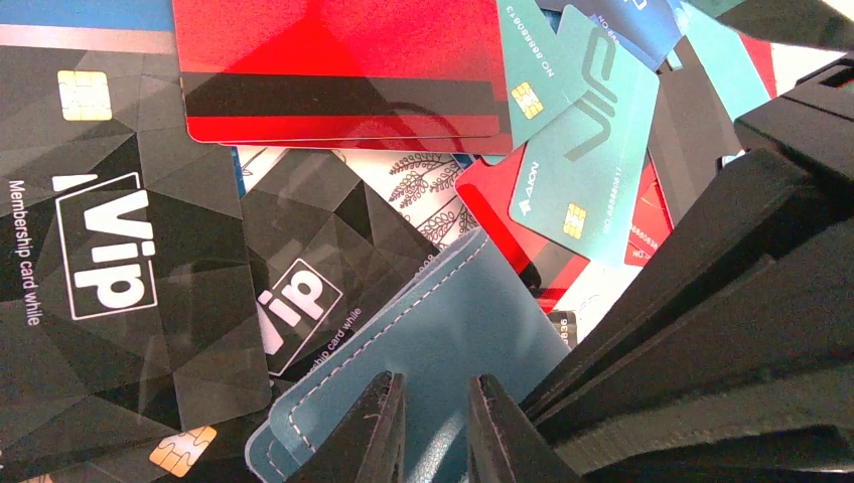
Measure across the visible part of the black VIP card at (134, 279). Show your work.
Physical size: about 8.5 cm
Opposite edges: (134, 53), (134, 442)
Apparent size = 442 - 53 = 389 px
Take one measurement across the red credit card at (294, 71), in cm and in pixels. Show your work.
Physical size: about 9.1 cm
Opposite edges: (181, 71), (504, 71)
Apparent size = 504 - 181 = 323 px
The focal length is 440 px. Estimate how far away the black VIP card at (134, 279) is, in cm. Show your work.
Distance = focal length * physical size / apparent size = 440 * 8.5 / 389 = 9.6 cm
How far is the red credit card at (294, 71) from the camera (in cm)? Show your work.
Distance = focal length * physical size / apparent size = 440 * 9.1 / 323 = 12.4 cm
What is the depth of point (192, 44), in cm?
10.2
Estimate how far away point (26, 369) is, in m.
0.083
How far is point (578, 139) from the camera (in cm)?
15.3
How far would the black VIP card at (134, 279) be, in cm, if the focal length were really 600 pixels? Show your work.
Distance = focal length * physical size / apparent size = 600 * 8.5 / 389 = 13.1 cm
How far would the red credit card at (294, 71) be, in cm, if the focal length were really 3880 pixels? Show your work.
Distance = focal length * physical size / apparent size = 3880 * 9.1 / 323 = 109.3 cm
